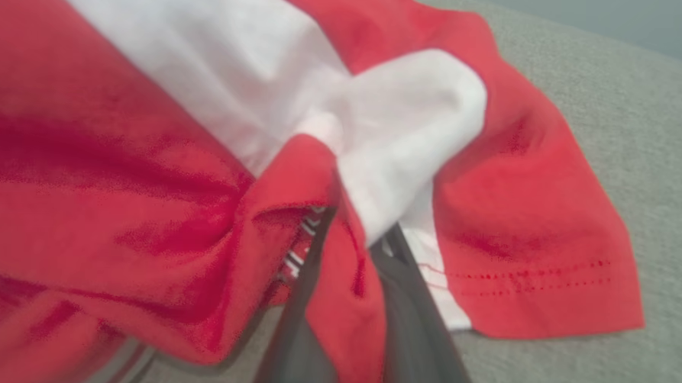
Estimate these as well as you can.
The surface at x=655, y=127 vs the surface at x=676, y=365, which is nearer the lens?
Of the surface at x=676, y=365 and the surface at x=655, y=127, the one nearer the lens is the surface at x=676, y=365.
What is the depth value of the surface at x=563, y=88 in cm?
The photo places the surface at x=563, y=88 at a depth of 16 centimeters.
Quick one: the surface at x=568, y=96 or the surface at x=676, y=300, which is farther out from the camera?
Of the pair the surface at x=676, y=300 and the surface at x=568, y=96, the one farther out is the surface at x=568, y=96.
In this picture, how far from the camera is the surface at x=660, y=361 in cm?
The surface at x=660, y=361 is at a depth of 9 centimeters.
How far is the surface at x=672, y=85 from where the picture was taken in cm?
Looking through the camera, the surface at x=672, y=85 is about 18 centimeters away.
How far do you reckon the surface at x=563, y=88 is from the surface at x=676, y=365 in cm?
Measured point to point, the surface at x=563, y=88 and the surface at x=676, y=365 are 12 centimeters apart.
